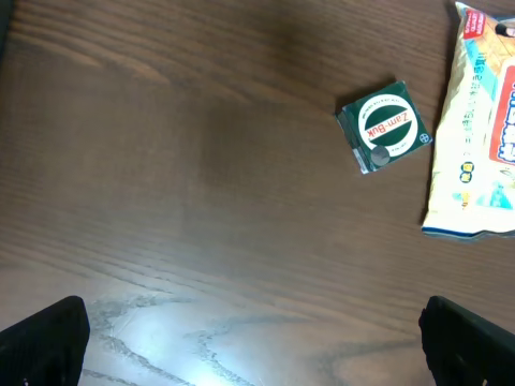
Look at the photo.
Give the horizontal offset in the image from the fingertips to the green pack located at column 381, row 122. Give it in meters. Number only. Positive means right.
0.114

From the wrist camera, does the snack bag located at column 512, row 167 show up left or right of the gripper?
right

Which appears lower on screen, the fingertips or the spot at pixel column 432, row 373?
the spot at pixel column 432, row 373

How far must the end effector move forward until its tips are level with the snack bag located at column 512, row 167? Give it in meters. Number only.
0.206

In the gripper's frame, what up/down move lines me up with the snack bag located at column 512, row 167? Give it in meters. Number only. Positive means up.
-0.038

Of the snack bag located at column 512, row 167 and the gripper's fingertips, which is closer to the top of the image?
the snack bag located at column 512, row 167

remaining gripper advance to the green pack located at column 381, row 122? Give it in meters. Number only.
0.230

